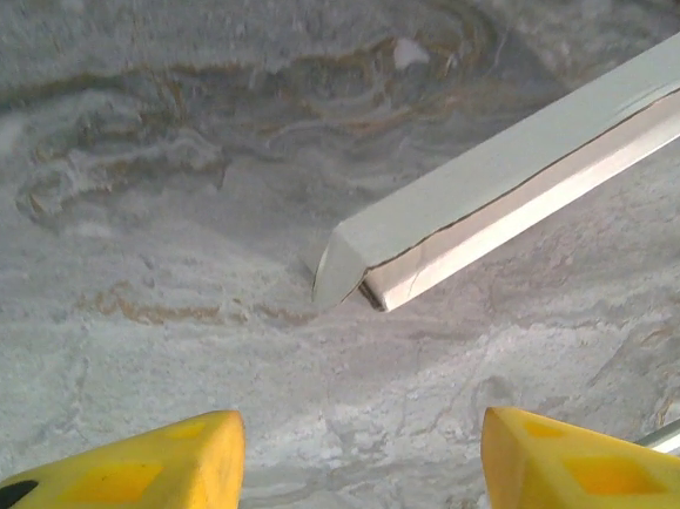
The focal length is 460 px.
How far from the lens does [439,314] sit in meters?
0.280

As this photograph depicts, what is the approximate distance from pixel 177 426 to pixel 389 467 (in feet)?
0.742

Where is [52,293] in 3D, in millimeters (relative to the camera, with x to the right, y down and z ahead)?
(-150, 21, 242)

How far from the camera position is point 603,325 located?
30.0 cm

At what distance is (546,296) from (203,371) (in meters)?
0.215

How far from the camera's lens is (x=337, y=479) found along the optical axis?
0.272 metres

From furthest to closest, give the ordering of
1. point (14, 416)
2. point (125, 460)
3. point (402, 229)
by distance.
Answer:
point (14, 416) → point (402, 229) → point (125, 460)

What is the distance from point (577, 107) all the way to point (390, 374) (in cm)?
18.5

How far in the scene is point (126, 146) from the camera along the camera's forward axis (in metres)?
0.246

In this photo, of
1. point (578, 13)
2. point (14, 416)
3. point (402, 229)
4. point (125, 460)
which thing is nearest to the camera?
point (125, 460)

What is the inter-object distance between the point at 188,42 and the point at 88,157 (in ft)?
0.264

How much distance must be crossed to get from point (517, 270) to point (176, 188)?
0.209 metres

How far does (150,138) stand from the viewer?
24.8cm

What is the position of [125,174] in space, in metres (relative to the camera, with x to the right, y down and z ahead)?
(-0.113, -0.042, 0.246)

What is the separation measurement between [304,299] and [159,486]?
20.2 cm

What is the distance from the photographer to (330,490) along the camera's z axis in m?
0.272

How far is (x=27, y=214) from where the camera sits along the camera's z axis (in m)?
0.239

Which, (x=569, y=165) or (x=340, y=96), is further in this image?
(x=340, y=96)

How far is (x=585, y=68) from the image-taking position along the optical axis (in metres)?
0.292

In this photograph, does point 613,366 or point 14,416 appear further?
point 613,366

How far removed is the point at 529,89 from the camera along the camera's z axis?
0.285 m

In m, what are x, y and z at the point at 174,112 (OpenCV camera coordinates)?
(-0.088, -0.076, 0.249)

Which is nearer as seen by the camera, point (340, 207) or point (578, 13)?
point (340, 207)
